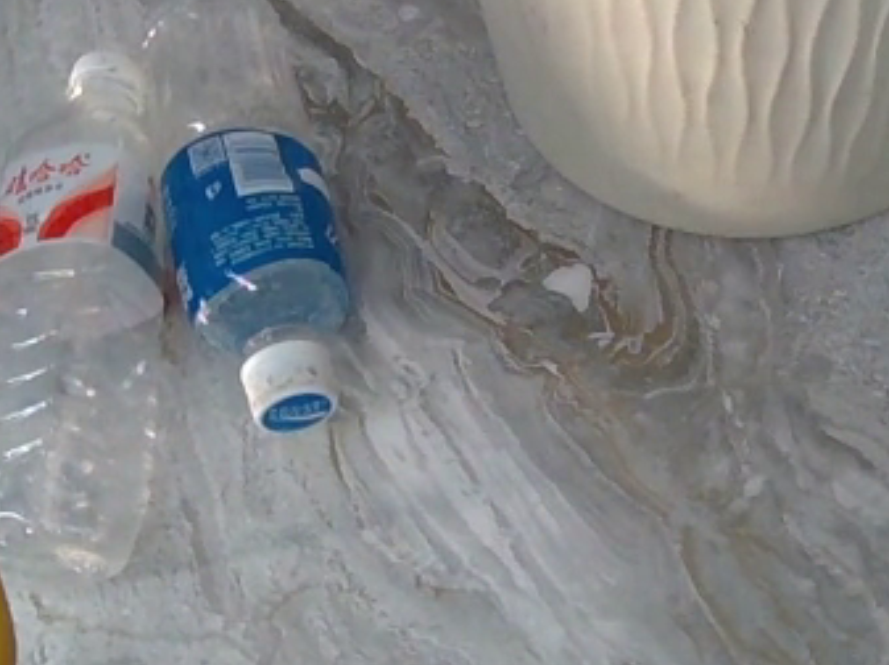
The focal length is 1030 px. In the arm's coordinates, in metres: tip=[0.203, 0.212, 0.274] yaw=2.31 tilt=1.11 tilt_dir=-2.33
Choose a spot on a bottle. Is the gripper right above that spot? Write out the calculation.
Bottle: pixel (43, 484)
Where the gripper would land: below the picture
Gap right in the picture ≈ -0.214 m
Gap up in the picture ≈ 0.129 m
Picture right, in the arm's axes = (cos(yaw), sin(yaw)) = (cos(2.31), sin(2.31)) = (-0.674, 0.739)
Picture up, in the arm's axes = (-sin(yaw), cos(yaw)) = (-0.739, -0.674)
Move = gap right × picture right + gap up × picture up = -0.214 × (-0.674, 0.739) + 0.129 × (-0.739, -0.674) = (0.049, -0.245) m
New position = tip + move = (0.203, 0.212) + (0.049, -0.245) = (0.252, -0.033) m
Length of the move = √(0.049² + (-0.245)²) = 0.250 m
Lined up (within 0.02 m)? 0.250 ≥ 0.02, so no
